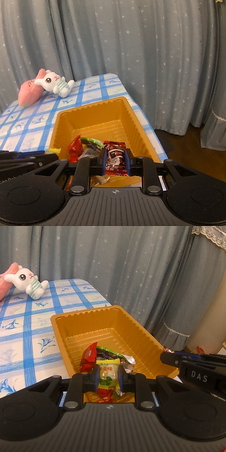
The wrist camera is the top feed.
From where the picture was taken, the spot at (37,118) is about 48.6 cm away.
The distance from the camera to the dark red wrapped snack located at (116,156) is 12.7 cm.
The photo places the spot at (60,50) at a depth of 68.4 cm.
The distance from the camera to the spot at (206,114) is 108.6 cm.
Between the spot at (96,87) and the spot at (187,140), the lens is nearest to the spot at (96,87).
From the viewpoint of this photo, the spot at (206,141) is 99.8 cm away.
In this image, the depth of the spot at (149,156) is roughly 20.7 cm.
